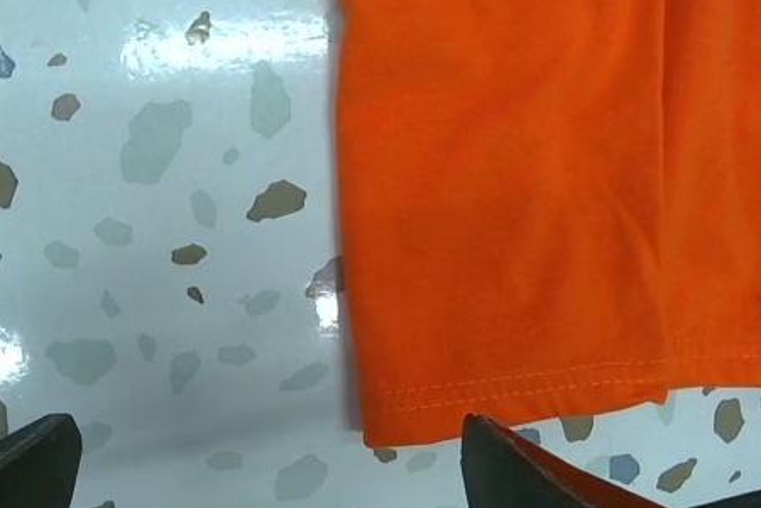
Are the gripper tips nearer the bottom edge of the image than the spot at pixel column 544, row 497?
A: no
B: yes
A
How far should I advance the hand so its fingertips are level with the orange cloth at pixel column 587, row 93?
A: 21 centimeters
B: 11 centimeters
B
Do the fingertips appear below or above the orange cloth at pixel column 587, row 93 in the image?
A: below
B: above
A
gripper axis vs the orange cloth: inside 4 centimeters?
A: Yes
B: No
B
